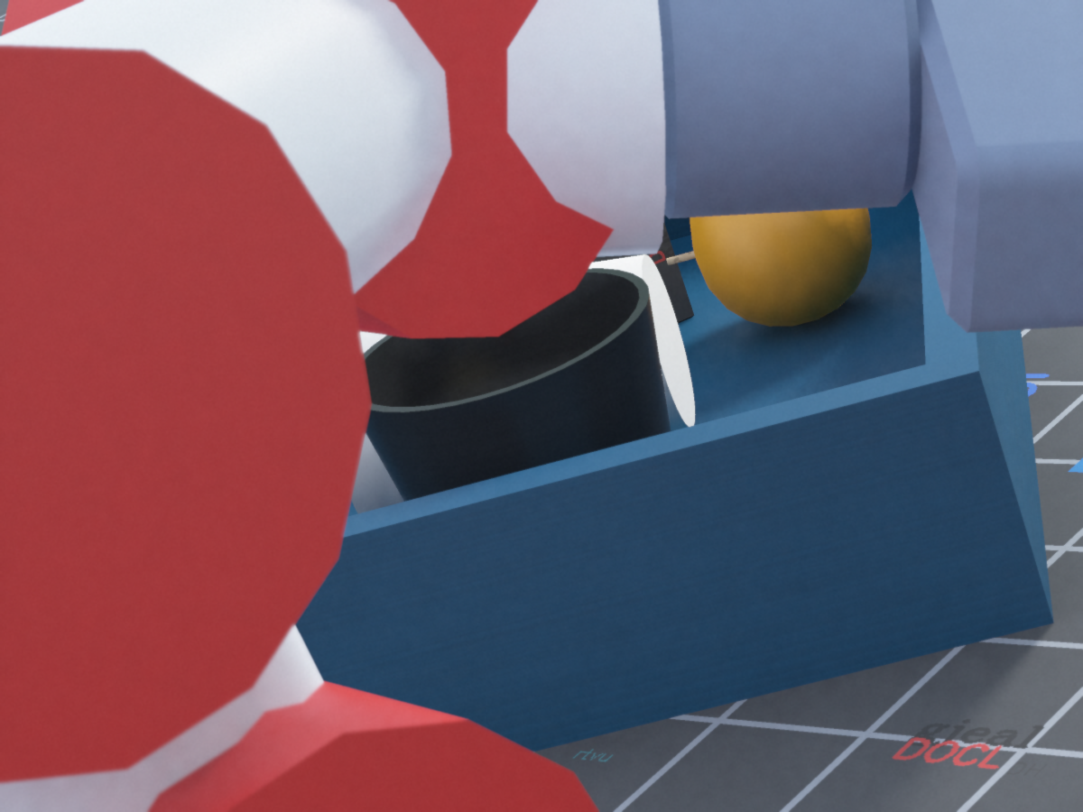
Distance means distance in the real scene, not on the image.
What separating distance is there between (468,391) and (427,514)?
11.1 cm

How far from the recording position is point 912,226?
1258 mm

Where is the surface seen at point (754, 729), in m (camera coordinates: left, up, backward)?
(-0.056, -0.086, -0.947)

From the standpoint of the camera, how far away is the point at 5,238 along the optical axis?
0.45 meters

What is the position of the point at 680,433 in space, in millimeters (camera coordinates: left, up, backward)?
(-37, -7, -948)

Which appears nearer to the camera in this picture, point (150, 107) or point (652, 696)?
point (150, 107)

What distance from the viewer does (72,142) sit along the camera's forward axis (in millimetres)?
454

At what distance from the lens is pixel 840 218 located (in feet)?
3.84

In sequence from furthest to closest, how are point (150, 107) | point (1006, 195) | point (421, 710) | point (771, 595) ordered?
point (771, 595), point (1006, 195), point (421, 710), point (150, 107)

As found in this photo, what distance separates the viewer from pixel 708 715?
963 mm

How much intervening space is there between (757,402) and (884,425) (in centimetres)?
22.1

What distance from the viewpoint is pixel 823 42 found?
2.378 feet

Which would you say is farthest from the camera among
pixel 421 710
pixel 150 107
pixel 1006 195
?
pixel 1006 195

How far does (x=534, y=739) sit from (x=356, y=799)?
0.49 metres

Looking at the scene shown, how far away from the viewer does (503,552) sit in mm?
954

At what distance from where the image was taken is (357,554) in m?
0.96

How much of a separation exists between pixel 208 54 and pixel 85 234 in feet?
0.46

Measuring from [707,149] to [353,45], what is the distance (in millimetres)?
101

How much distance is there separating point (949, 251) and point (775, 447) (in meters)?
0.23

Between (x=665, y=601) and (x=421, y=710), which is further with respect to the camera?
(x=665, y=601)

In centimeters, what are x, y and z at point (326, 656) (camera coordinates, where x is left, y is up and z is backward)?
(5.8, -6.8, -97.0)

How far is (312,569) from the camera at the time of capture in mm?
482
